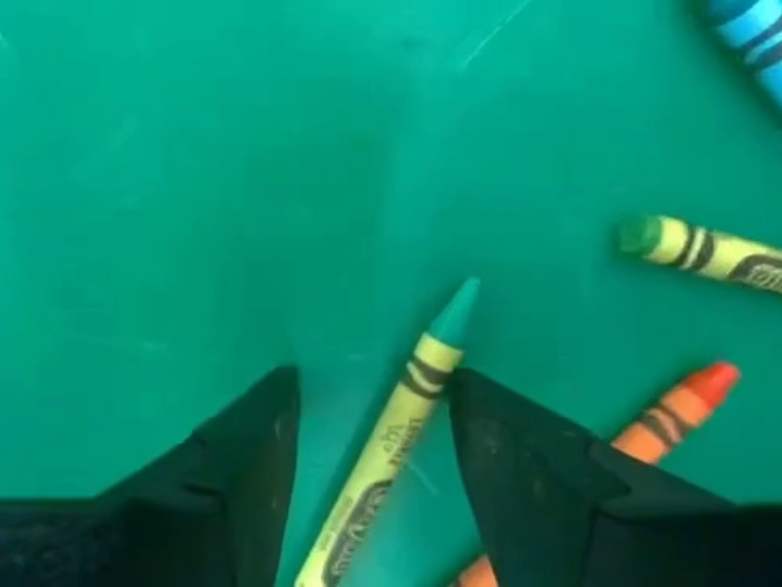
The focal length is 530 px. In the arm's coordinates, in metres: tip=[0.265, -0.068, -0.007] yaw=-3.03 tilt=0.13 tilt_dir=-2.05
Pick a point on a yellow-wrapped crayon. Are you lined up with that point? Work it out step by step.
Yellow-wrapped crayon: pixel (412, 406)
Spot straight below the gripper: (375, 389)
Error right in the image ≈ 0.007 m
Error up in the image ≈ -0.001 m
Image right, in the arm's axes = (cos(yaw), sin(yaw)) = (cos(-3.03), sin(-3.03)) = (-0.994, -0.111)
Image up, in the arm's axes = (-sin(yaw), cos(yaw)) = (0.111, -0.994)
Move = error right · image right + error up · image up = 0.007 · (-0.994, -0.111) + (-0.001) · (0.111, -0.994) = (-0.007, 0.000) m
Target = tip + move = (0.265, -0.068) + (-0.007, 0.000) = (0.258, -0.068) m
Distance to move = √((-0.007)² + 0.000²) = 0.007 m
Lined up (within 0.02 m)? 0.007 < 0.02, so yes
